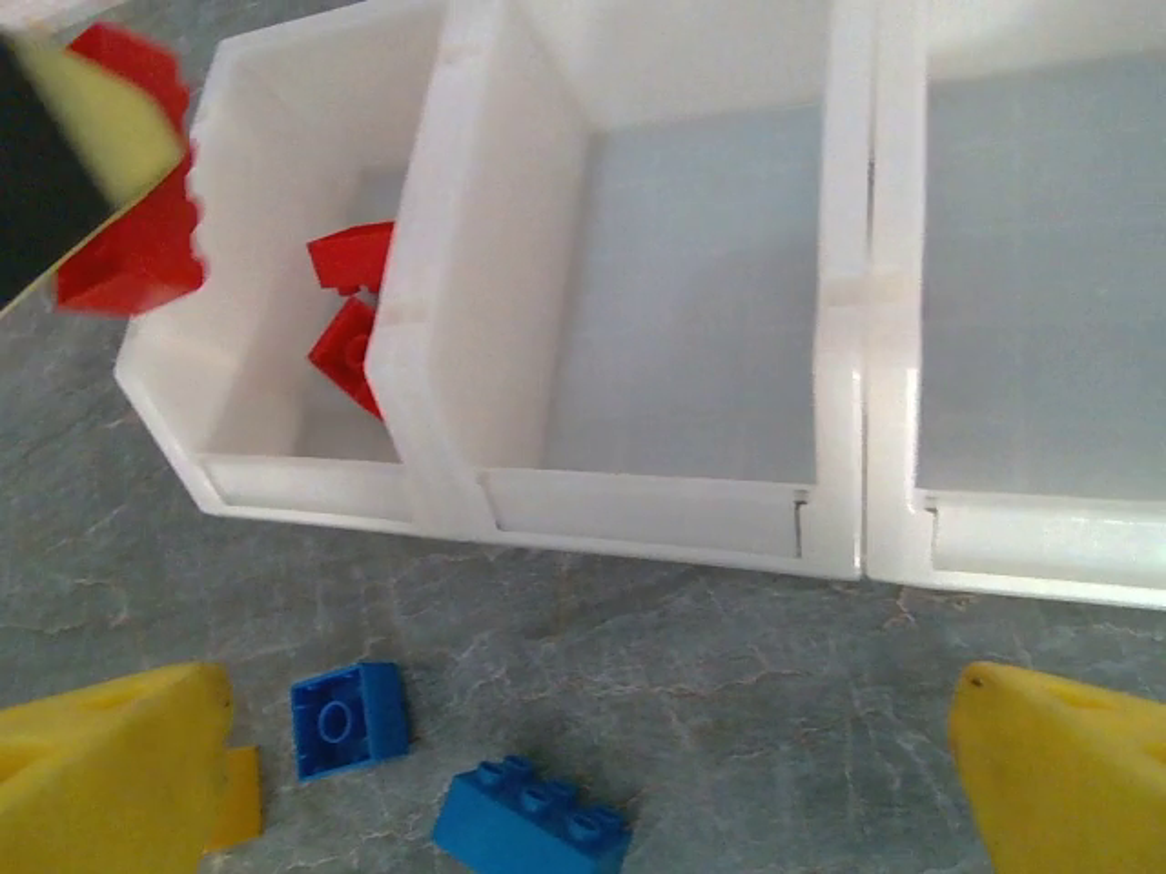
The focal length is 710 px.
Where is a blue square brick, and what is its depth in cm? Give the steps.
Position in the image: (350, 723)
Endpoints: (293, 731), (403, 704)
Span in the image = sqrt((403 - 293)**2 + (731 - 704)**2) = 113 px
Actual span ~ 3.7 cm
Distance = focal length * actual span / span in the image = 710 * 3.7 / 113 = 23.2 cm
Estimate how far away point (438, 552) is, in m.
0.27
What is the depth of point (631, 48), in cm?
24.4
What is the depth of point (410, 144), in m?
0.31
